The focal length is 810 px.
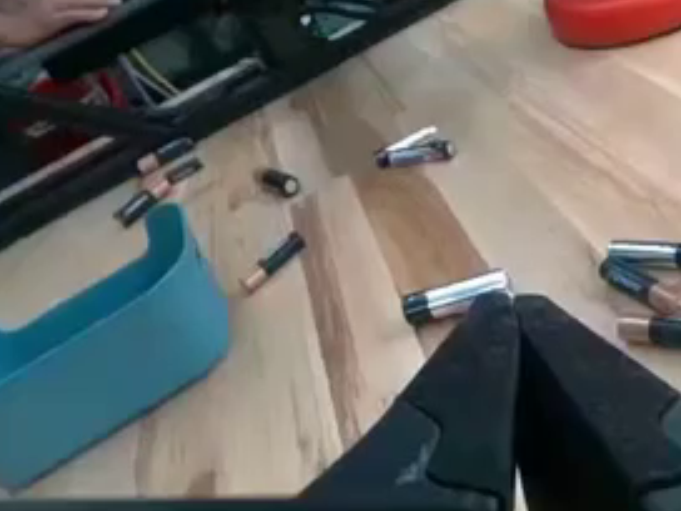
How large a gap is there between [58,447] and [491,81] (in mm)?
338

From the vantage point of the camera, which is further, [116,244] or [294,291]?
[116,244]

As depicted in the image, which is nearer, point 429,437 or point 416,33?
point 429,437

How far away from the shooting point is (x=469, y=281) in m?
0.36

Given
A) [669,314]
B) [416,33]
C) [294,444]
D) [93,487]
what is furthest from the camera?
[416,33]

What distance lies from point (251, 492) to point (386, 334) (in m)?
0.09

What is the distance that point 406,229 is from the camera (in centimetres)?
44.2

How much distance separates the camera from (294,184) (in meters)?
0.55

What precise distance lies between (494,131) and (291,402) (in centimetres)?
20.9

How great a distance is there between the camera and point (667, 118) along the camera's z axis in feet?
1.30

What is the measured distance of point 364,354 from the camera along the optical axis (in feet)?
1.23

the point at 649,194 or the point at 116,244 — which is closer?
the point at 649,194

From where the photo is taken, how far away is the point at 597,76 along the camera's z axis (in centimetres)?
47.0

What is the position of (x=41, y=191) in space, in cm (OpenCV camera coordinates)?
(-27.5, -6.1, 79.1)

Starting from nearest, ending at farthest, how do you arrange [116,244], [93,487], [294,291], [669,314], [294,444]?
[669,314] < [294,444] < [93,487] < [294,291] < [116,244]

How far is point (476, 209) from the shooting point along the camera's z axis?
0.42 meters

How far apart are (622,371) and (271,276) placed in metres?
0.40

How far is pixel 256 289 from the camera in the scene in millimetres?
473

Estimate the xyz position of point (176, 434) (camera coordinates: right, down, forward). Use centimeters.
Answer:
(-7.5, 8.3, 40.1)

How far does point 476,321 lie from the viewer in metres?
0.09

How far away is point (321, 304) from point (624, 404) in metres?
0.36

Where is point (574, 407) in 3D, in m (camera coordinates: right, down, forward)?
(0.021, 0.014, 0.072)

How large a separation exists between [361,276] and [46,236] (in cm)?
40.2
